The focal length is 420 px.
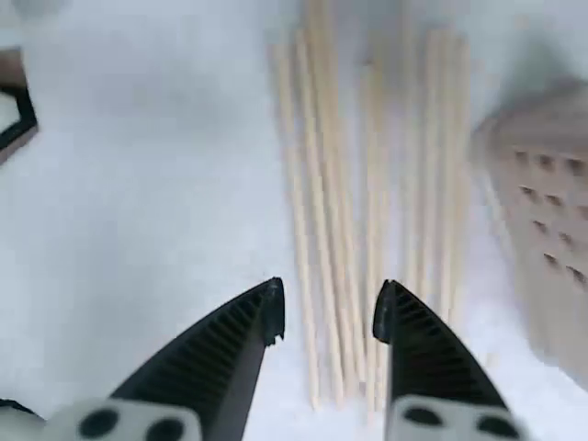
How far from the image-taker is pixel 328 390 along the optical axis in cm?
24.4

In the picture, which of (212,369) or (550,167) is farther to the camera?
(550,167)

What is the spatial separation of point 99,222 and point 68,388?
0.10 m

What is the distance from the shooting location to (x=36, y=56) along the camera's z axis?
177 mm

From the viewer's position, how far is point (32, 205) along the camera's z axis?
0.20 meters

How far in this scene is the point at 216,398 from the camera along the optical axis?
0.08 m

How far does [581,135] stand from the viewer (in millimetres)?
146

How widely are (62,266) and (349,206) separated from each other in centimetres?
14.5

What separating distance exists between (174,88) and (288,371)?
162 mm

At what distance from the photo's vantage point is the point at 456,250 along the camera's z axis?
22.4cm

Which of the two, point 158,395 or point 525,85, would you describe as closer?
point 158,395

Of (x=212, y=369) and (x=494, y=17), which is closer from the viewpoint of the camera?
(x=212, y=369)

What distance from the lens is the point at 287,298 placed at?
0.22 metres

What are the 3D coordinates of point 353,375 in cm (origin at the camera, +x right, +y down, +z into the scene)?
(3.7, 9.3, 24.2)

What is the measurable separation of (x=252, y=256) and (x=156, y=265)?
0.157 ft

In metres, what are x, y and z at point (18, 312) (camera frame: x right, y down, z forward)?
(-0.135, 0.049, 0.210)

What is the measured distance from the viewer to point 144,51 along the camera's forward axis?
18.2cm

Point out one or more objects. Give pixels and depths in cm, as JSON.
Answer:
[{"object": "basket wall", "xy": [542, 231], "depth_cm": 18.4}]
